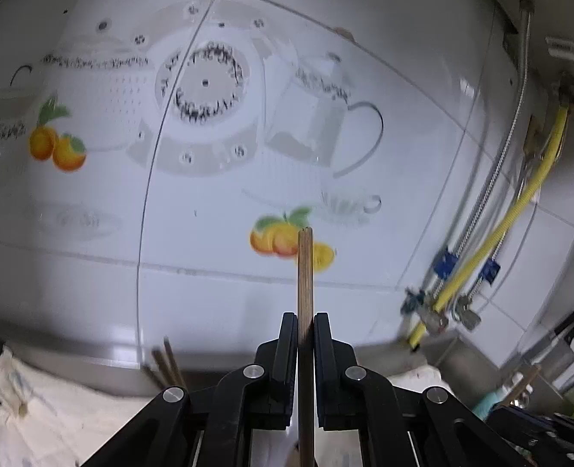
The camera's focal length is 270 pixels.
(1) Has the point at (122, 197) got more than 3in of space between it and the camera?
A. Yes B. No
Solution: A
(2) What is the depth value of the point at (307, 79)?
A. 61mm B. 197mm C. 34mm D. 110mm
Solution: B
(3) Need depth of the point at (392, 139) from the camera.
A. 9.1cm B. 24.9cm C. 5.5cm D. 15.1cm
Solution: B
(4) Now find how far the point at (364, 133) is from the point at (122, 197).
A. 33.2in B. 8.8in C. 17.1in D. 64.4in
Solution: B
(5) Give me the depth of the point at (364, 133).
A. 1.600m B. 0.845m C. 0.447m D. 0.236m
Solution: D
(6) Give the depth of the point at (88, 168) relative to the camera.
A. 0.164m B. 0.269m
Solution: A
